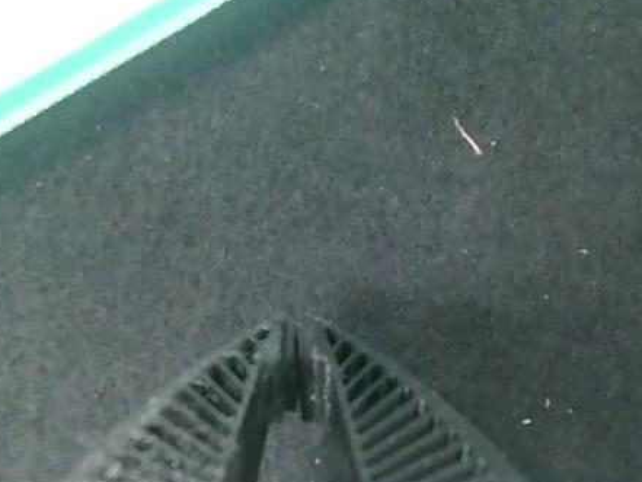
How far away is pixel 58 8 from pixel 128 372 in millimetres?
81

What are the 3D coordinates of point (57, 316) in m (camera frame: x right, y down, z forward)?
(-0.056, 0.016, 0.143)

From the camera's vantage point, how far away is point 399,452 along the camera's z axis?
94 millimetres

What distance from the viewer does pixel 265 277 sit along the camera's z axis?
0.461 ft

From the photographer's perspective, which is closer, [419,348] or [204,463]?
[204,463]

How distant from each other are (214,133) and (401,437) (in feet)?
0.258

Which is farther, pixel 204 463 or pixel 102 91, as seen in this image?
pixel 102 91

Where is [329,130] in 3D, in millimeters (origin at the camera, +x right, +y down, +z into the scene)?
(2, -24, 142)

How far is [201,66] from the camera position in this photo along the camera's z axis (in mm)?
145

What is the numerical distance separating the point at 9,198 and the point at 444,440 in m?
0.106

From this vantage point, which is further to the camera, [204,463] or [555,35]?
[555,35]

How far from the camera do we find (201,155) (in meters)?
0.144

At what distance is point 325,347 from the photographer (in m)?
0.119

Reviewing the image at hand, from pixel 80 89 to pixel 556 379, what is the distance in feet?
0.391

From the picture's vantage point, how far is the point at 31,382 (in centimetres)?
14.3

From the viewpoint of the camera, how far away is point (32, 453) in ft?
0.463

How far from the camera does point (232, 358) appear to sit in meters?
0.115

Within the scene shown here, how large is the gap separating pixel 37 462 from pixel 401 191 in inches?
3.76

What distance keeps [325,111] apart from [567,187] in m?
0.054

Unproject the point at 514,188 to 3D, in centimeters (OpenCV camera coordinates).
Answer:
(4.1, -1.1, 13.9)

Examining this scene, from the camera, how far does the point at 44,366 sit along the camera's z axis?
0.143m
